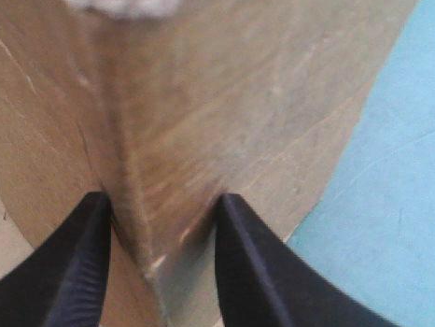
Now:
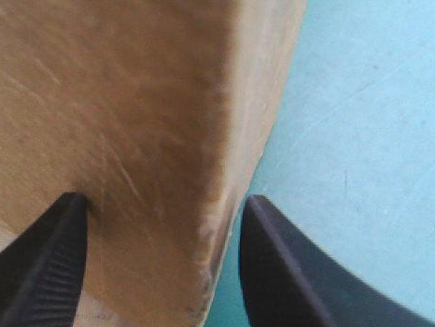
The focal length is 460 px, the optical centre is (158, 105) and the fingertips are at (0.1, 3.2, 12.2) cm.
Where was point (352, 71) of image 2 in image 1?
[415, 118]
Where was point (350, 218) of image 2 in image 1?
[401, 254]
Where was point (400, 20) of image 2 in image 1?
out of view
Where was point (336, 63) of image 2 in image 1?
[400, 108]
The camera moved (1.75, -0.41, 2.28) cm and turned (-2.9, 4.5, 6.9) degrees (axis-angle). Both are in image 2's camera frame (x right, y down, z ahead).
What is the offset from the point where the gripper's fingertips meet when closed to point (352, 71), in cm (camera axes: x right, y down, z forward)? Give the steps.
In image 1: (415, 118)
Lens distortion: small
Without the rotation = (415, 118) rotated by (2.9, -4.5, -6.9) degrees = (368, 67)
Parallax in x = 368 - 352 = 16 px
Pixels from centre = 368 - 158 = 210 px
Depth = (focal length × move right - pixels from centre × move ahead) / parallax = (460 × 1.75 - 210 × 2.28) / 16 = (805 - 478.8) / 16 = 326.2 / 16 = 20.4 cm
Right of the camera = (x - centre x) × depth / focal length = (352 - 158) × 20.4 / 460 = 8.6 cm
Down from the camera = (y - centre y) × depth / focal length = (71 - 105) × 20.4 / 460 = -1.5 cm
From the fingertips = (right, down, depth) - fingertips = (8.6, -1.5, 20.4) - (0.1, 3.2, 12.2) = (8.5, -4.7, 8.2) cm
Between the fingers? no
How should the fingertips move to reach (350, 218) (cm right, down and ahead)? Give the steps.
In image 1: (401, 254)
Lens distortion: small
Without the rotation = (401, 254) rotated by (2.9, -4.5, -6.9) degrees = (368, 197)
Parallax in y = 197 - 218 = -21 px
Pixels from centre = 197 - 105 = 92 px
Depth = (focal length × move down - pixels from centre × move ahead) / parallax = (460 × (-0.41) - 92 × 2.28) / (-21) = (-188.6 - 209.76) / (-21) = -398.36 / (-21) = 19.0 cm
Right of the camera = (x - centre x) × depth / focal length = (350 - 158) × 19.0 / 460 = 7.9 cm
Down from the camera = (y - centre y) × depth / focal length = (218 - 105) × 19.0 / 460 = 4.7 cm
From the fingertips = (right, down, depth) - fingertips = (7.9, 4.7, 19.0) - (0.1, 3.2, 12.2) = (7.8, 1.5, 6.8) cm
Between the fingers? no
